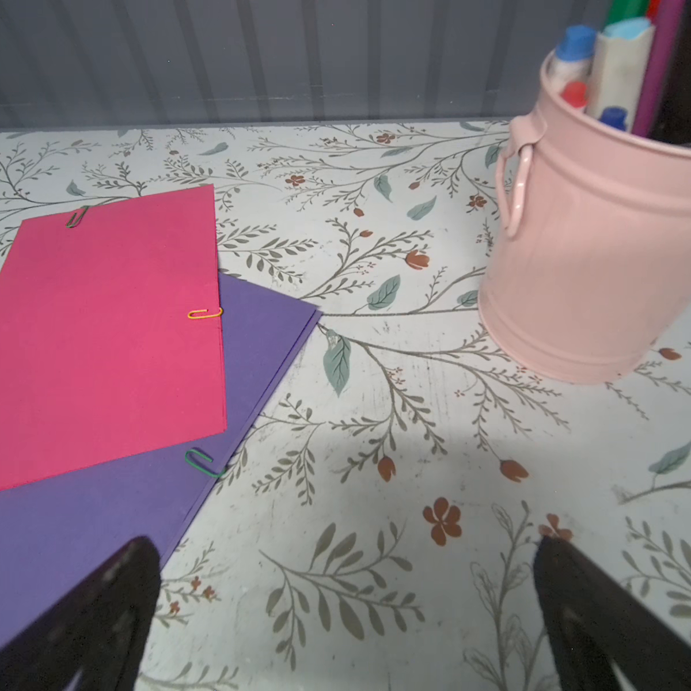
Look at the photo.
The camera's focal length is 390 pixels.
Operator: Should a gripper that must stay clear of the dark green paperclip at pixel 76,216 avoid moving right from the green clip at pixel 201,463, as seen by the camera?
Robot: no
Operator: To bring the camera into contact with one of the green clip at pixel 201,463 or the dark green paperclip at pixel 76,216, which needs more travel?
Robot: the dark green paperclip
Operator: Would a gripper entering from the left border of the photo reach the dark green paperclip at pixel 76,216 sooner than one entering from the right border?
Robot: yes
